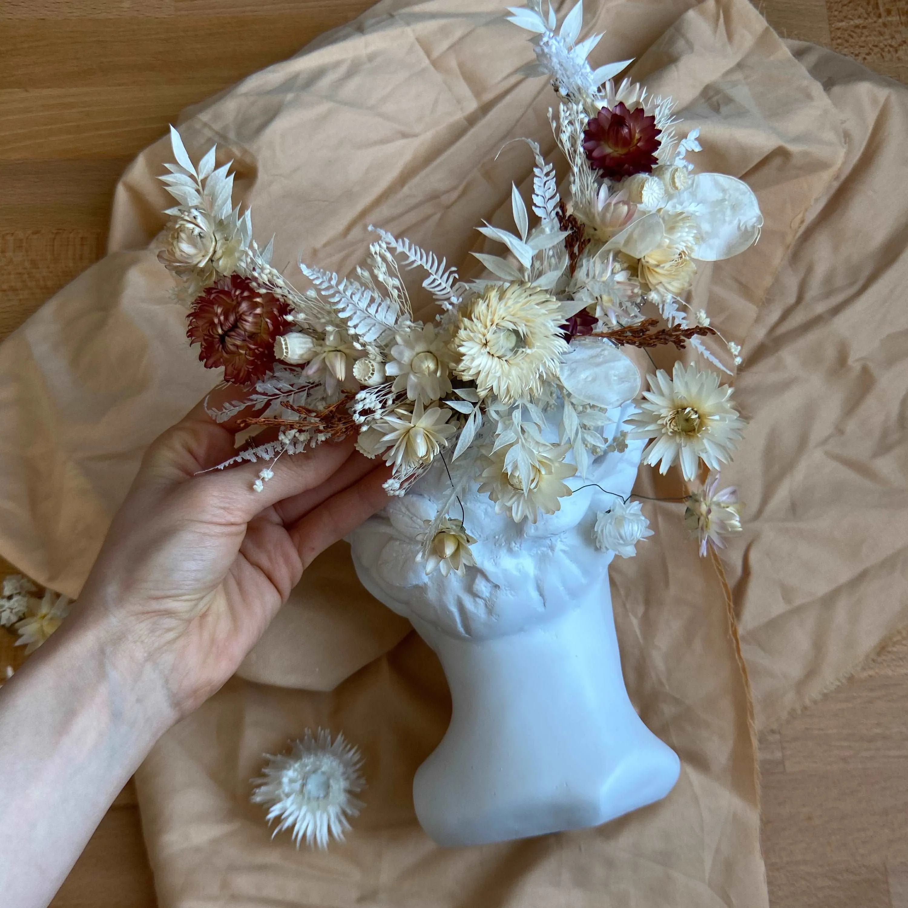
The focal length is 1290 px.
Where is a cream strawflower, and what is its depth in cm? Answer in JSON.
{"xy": [686, 420], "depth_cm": 46.6}
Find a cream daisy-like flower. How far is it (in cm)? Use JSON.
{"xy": [509, 340], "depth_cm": 44.2}
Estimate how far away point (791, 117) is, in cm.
66.5
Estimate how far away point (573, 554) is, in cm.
55.2
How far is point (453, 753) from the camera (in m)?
0.602
